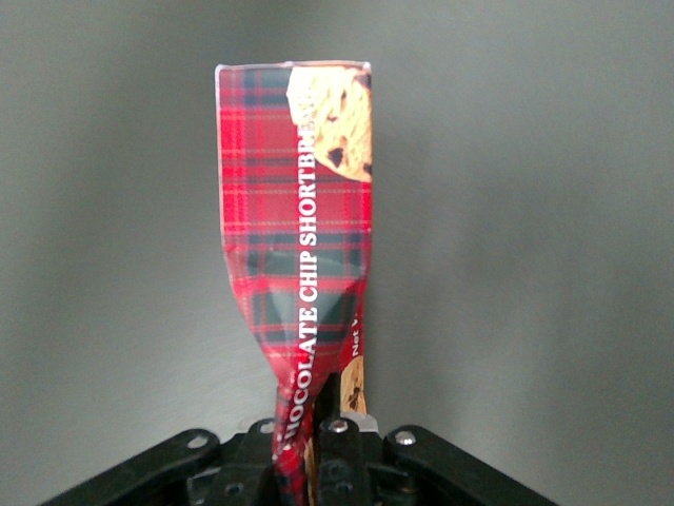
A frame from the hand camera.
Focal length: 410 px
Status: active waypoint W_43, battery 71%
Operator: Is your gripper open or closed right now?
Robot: Your gripper is closed on the lower end of a packet.
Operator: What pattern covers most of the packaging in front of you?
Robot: Red and dark tartan plaid
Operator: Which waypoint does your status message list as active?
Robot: W_43
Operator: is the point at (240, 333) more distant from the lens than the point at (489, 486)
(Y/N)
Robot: Y.
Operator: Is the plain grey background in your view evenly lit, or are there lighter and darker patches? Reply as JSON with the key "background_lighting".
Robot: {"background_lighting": "lighter and darker patches"}
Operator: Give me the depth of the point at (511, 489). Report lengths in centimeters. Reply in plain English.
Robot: I'd estimate 8.9 cm.
